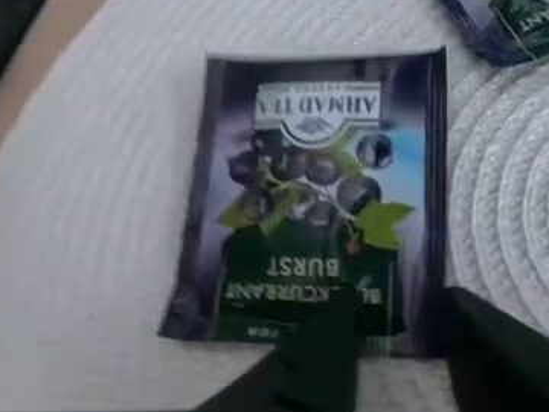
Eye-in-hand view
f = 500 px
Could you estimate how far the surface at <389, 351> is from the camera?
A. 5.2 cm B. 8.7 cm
B.
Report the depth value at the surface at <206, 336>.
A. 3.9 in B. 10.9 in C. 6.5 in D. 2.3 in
A.
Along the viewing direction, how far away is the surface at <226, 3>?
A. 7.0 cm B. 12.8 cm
B.
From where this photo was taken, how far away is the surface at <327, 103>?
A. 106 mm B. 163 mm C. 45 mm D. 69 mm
A.
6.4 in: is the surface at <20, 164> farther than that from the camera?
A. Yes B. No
B.
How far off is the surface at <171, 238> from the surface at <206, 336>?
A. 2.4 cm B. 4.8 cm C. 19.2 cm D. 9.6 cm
A.
